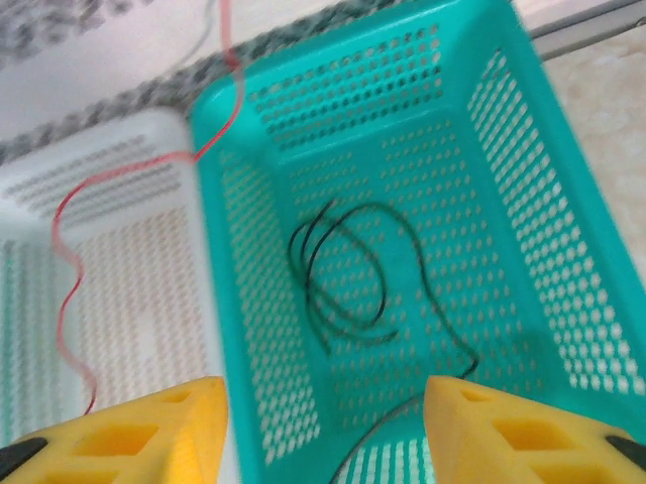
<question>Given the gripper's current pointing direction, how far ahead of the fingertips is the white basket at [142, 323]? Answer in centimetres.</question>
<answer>Approximately 27 cm.</answer>
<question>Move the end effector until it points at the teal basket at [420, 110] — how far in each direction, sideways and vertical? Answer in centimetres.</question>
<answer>9 cm right and 2 cm up to line up with the teal basket at [420, 110].</answer>
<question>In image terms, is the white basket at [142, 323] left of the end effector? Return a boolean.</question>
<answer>true</answer>
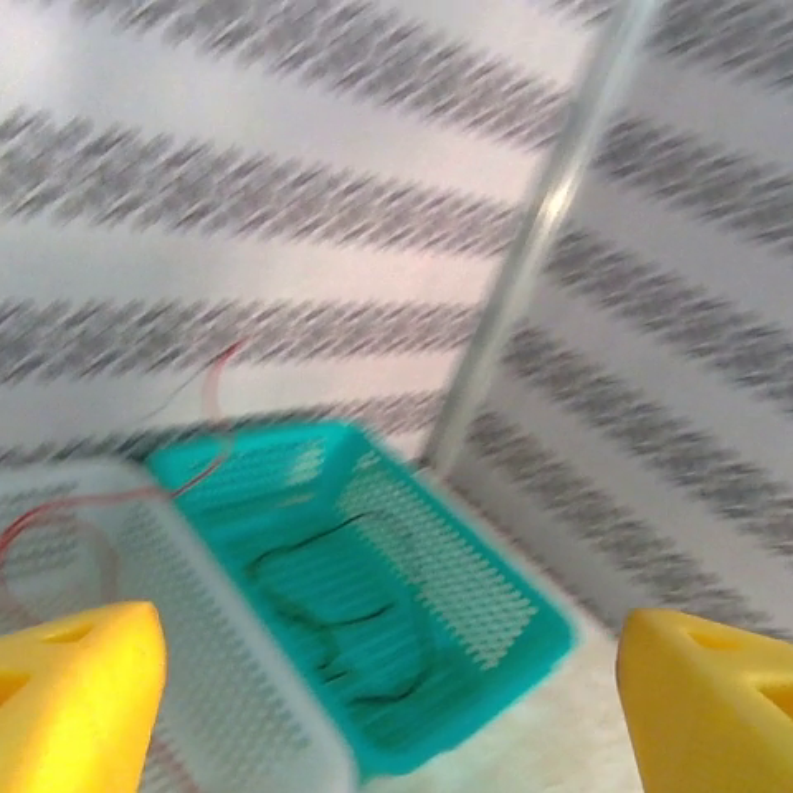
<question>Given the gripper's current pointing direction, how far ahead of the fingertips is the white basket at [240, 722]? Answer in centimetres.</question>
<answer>Approximately 23 cm.</answer>
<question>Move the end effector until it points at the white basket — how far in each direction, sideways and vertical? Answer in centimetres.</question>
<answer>10 cm left and 32 cm down to line up with the white basket.</answer>
